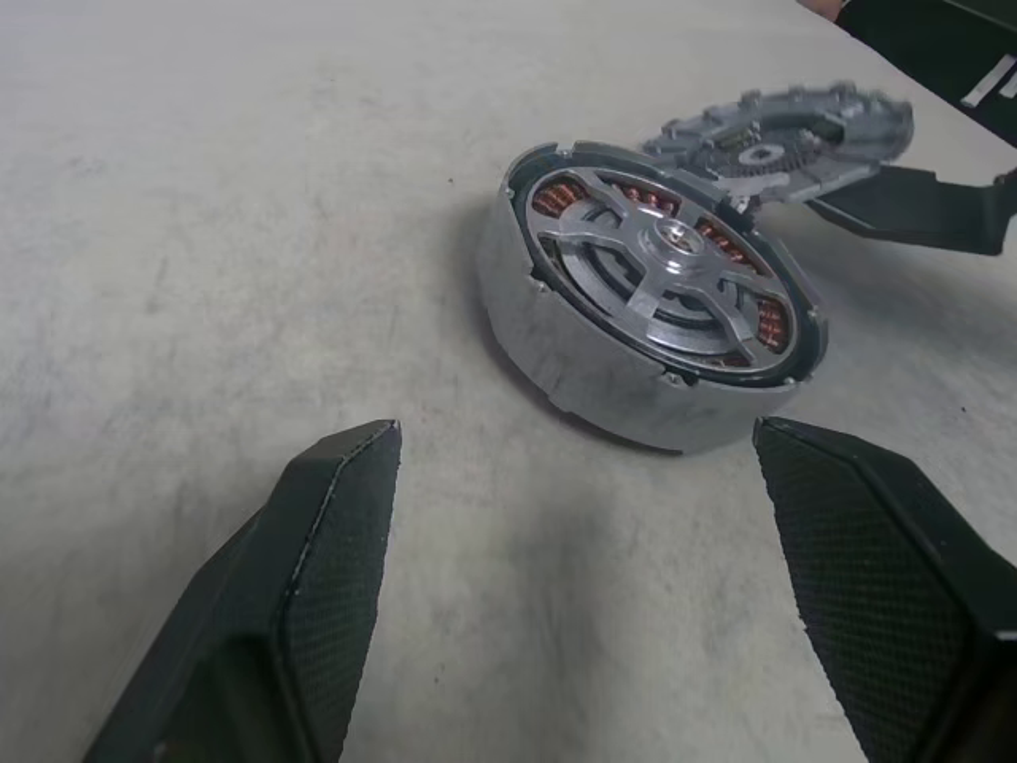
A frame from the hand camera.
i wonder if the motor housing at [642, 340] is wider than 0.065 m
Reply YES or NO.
YES
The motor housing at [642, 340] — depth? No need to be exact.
0.13 m
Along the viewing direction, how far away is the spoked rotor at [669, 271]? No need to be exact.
0.16 m
